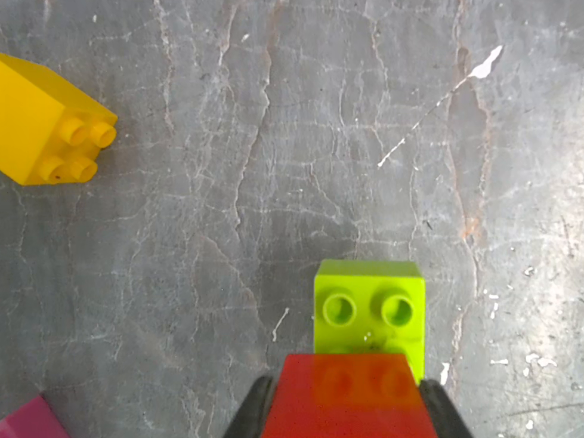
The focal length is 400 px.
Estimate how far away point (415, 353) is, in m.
0.12
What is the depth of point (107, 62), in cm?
17.4
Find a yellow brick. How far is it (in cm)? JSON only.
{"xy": [17, 112], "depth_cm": 14.5}
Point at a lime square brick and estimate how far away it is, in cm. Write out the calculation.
Location: (367, 293)
Opposite edges: (315, 319), (424, 320)
Apparent size = √((424 − 315)² + (320 − 319)²) = 109 px
Real size ≈ 3.1 cm
Distance from the camera = focal length × real size / apparent size = 400 × 3.1 / 109 = 11.4 cm
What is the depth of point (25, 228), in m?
0.18
